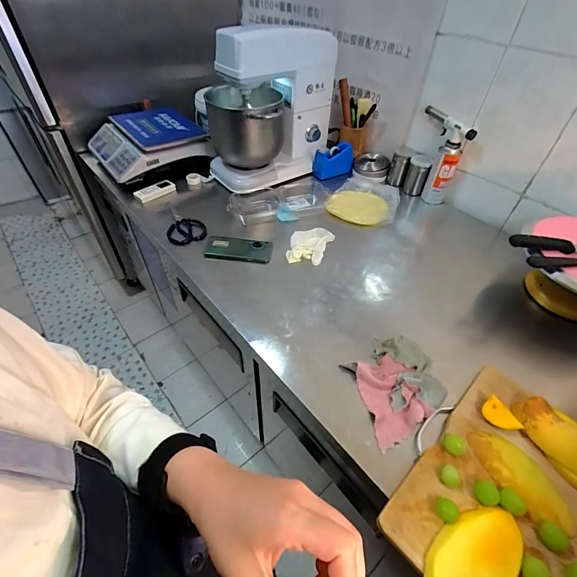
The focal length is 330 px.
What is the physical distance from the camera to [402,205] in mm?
1068

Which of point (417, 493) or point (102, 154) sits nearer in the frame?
point (417, 493)

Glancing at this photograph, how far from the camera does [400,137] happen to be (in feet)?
3.604

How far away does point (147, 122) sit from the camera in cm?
107.9

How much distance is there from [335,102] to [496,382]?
1.060 metres

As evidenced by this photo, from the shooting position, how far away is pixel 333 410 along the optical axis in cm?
56.7

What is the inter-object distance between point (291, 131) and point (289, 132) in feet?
0.038

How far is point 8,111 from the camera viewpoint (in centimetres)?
167.7

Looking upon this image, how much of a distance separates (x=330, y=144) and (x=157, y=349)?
1.151 m

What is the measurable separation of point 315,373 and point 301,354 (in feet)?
0.148

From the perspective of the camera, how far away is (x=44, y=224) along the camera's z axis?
202.6 centimetres

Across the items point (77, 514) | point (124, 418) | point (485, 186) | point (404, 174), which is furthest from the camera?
point (404, 174)

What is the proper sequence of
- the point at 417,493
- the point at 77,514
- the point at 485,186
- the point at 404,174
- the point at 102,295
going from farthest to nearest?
the point at 102,295 > the point at 404,174 > the point at 485,186 > the point at 417,493 > the point at 77,514

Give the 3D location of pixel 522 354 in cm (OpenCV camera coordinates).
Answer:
(55.9, 15.8, 77.9)

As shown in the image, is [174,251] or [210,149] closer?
[174,251]

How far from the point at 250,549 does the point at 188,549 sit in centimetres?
9.1

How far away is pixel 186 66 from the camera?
4.609ft

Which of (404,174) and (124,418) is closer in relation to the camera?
(124,418)

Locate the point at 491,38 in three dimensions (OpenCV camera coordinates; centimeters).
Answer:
(47.5, -58.4, 76.0)

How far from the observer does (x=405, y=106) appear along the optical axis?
3.375 feet

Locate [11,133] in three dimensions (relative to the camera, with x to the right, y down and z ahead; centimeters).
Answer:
(-150.8, -84.3, 177.1)

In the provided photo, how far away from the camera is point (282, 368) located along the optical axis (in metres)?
0.619

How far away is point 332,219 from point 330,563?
0.846 m
